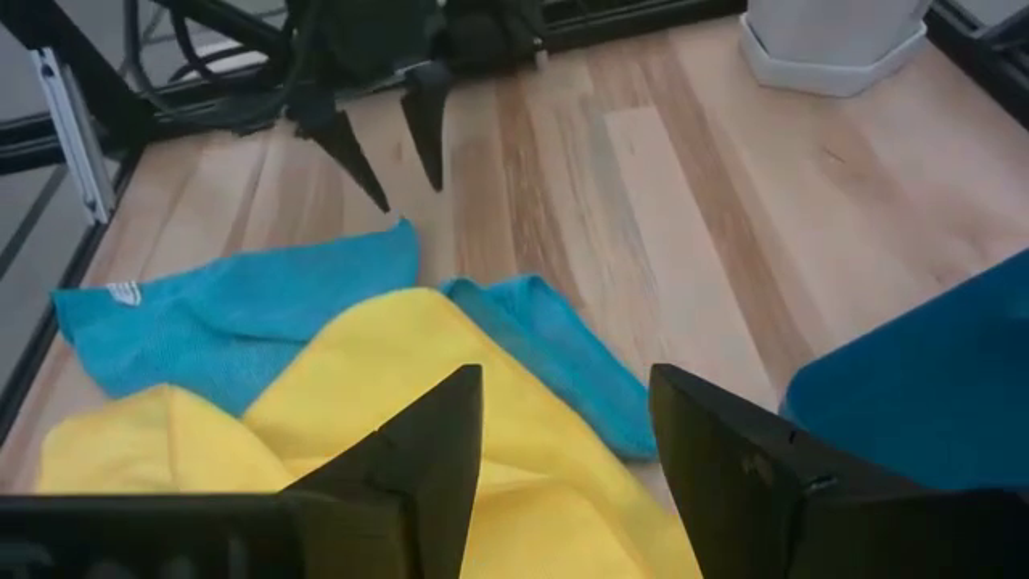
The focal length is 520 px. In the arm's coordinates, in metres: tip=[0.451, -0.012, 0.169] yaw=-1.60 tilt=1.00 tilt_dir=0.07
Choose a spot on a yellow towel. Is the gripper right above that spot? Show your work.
Yellow towel: at (569, 521)
Where the gripper would land: (590, 541)
Error right in the image ≈ -0.009 m
Error up in the image ≈ 0.009 m
Image right, in the arm's axes = (cos(yaw), sin(yaw)) = (cos(-1.60), sin(-1.60)) = (-0.029, -1.000)
Image up, in the arm's axes = (-sin(yaw), cos(yaw)) = (1.000, -0.029)
Move = error right × image right + error up × image up = -0.009 × (-0.029, -1.000) + 0.009 × (1.000, -0.029) = (0.009, 0.009) m
Target = tip + move = (0.451, -0.012) + (0.009, 0.009) = (0.460, -0.003) m
Length of the move = √(0.009² + 0.009²) = 0.013 m
Lined up (within 0.02 m)? 0.013 < 0.02, so yes
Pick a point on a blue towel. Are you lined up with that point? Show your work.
Blue towel: at (222, 322)
Where the gripper would land: (590, 541)
Error right in the image ≈ -0.243 m
Error up in the image ≈ 0.146 m
Image right, in the arm's axes = (cos(yaw), sin(yaw)) = (cos(-1.60), sin(-1.60)) = (-0.029, -1.000)
Image up, in the arm's axes = (-sin(yaw), cos(yaw)) = (1.000, -0.029)
Move = error right × image right + error up × image up = -0.243 × (-0.029, -1.000) + 0.146 × (1.000, -0.029) = (0.153, 0.239) m
Target = tip + move = (0.451, -0.012) + (0.153, 0.239) = (0.604, 0.227) m
Length of the move = √(0.153² + 0.239²) = 0.284 m
Lined up (within 0.02 m)? 0.284 ≥ 0.02, so no
